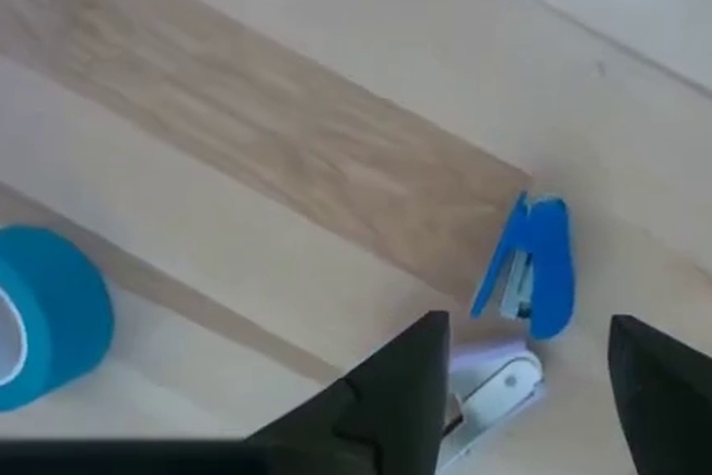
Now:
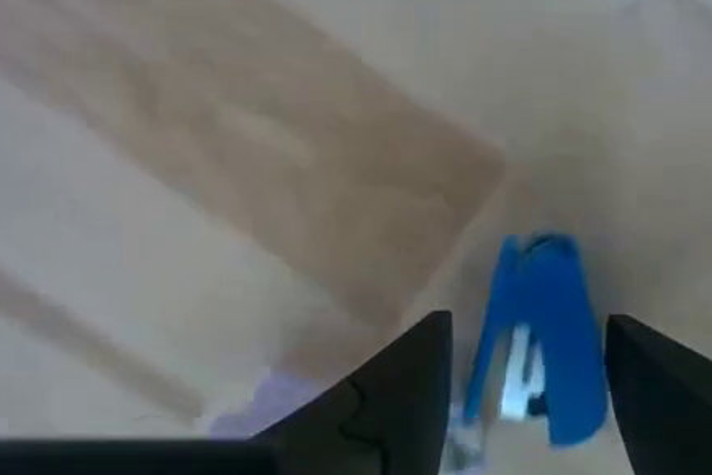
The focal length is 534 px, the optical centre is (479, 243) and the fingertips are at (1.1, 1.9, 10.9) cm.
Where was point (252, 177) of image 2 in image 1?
[367, 209]
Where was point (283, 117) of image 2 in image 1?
[385, 166]
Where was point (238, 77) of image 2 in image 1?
[353, 144]
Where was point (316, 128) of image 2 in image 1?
[407, 171]
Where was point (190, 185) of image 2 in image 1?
[326, 219]
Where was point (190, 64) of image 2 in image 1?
[322, 139]
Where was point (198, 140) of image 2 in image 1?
[330, 188]
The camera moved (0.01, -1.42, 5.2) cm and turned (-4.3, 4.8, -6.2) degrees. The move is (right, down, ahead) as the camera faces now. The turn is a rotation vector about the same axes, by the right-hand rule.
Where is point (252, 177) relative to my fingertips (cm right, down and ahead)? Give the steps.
Match in image 1: (367, 209)
Lens distortion: small
Without the rotation = (367, 209) rotated by (4.3, -4.8, 6.2) degrees = (325, 153)
Parallax in x = 325 - 252 = 73 px
Pixels from centre = 325 - 479 = -154 px
Depth = (focal length * move right - pixels from centre * move ahead) / parallax = (534 * 0.01 - (-154) * 5.2) / 73 = (5.34 - (-800.8)) / 73 = 806.14 / 73 = 11.0 cm
Right of the camera = (x - centre x) * depth / focal length = (252 - 479) * 11.0 / 534 = -4.7 cm
Down from the camera = (y - centre y) * depth / focal length = (177 - 243) * 11.0 / 534 = -1.4 cm
Offset = (right, down, depth) - fingertips = (-4.7, -1.4, 11.0) - (1.1, 1.9, 10.9) = (-5.8, -3.3, 0.1) cm
Between the fingers? no
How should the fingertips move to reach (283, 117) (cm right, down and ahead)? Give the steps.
Match in image 1: (385, 166)
Lens distortion: small
Without the rotation = (385, 166) rotated by (4.3, -4.8, 6.2) degrees = (348, 110)
Parallax in x = 348 - 283 = 65 px
Pixels from centre = 348 - 479 = -131 px
Depth = (focal length * move right - pixels from centre * move ahead) / parallax = (534 * 0.01 - (-131) * 5.2) / 65 = (5.34 - (-681.2)) / 65 = 686.54 / 65 = 10.6 cm
Right of the camera = (x - centre x) * depth / focal length = (283 - 479) * 10.6 / 534 = -3.9 cm
Down from the camera = (y - centre y) * depth / focal length = (117 - 243) * 10.6 / 534 = -2.5 cm
Offset = (right, down, depth) - fingertips = (-3.9, -2.5, 10.6) - (1.1, 1.9, 10.9) = (-5.0, -4.4, -0.3) cm
Between the fingers? no
